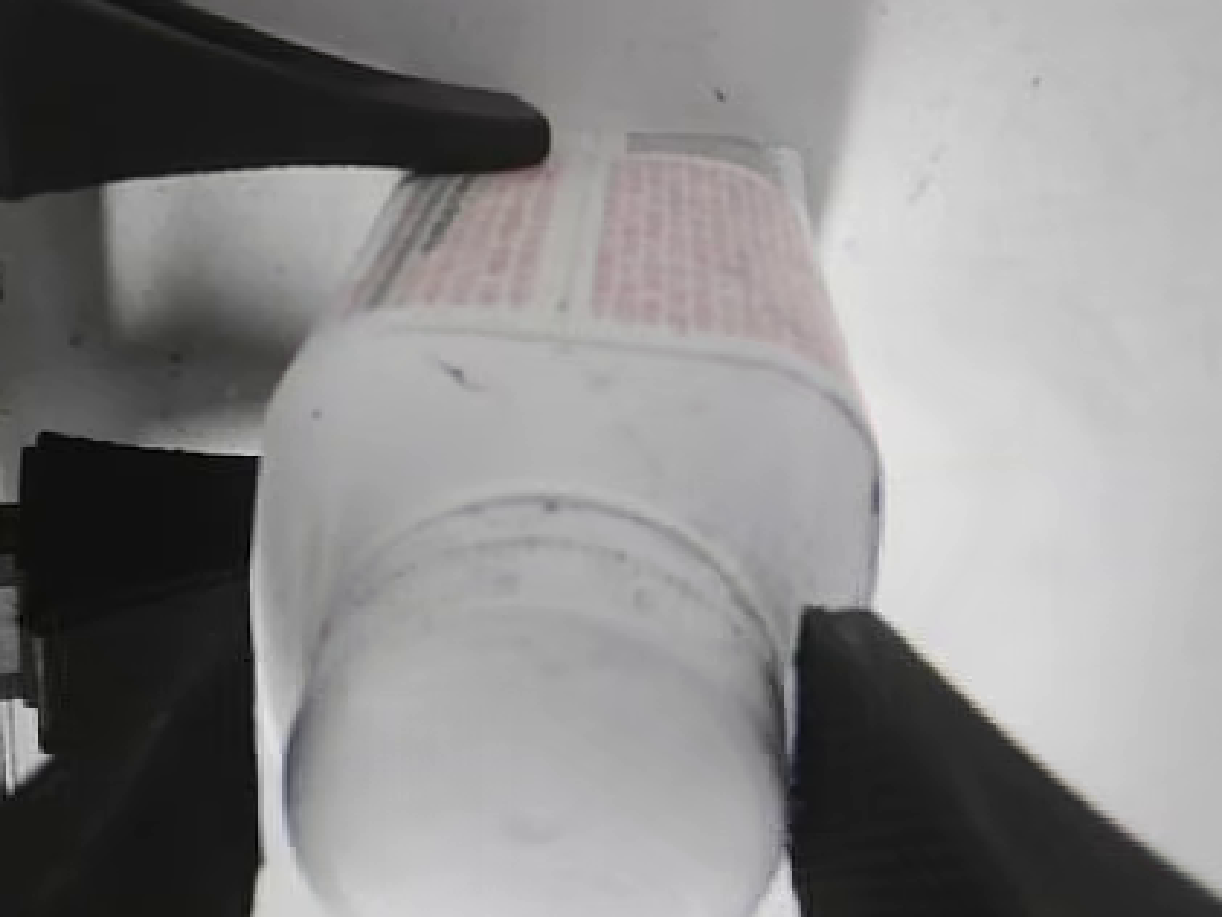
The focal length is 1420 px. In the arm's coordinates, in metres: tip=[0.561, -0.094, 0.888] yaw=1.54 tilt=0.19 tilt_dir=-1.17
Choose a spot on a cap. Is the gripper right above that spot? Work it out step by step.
Cap: at (535, 796)
Spot straight below the gripper: (527, 722)
Error right in the image ≈ 0.004 m
Error up in the image ≈ 0.007 m, after correcting for the viewing angle (in raw pixels, the point is below the landing spot)
Image right, in the arm's axes = (cos(yaw), sin(yaw)) = (cos(1.54), sin(1.54)) = (0.031, 1.000)
Image up, in the arm's axes = (-sin(yaw), cos(yaw)) = (-1.000, 0.031)
Move = error right × image right + error up × image up = 0.004 × (0.031, 1.000) + 0.007 × (-1.000, 0.031) = (-0.007, 0.004) m
Goal = tip + move = (0.561, -0.094) + (-0.007, 0.004) = (0.554, -0.090) m
Length of the move = √((-0.007)² + 0.004²) = 0.008 m
Lined up (within 0.02 m)? 0.008 < 0.02, so yes
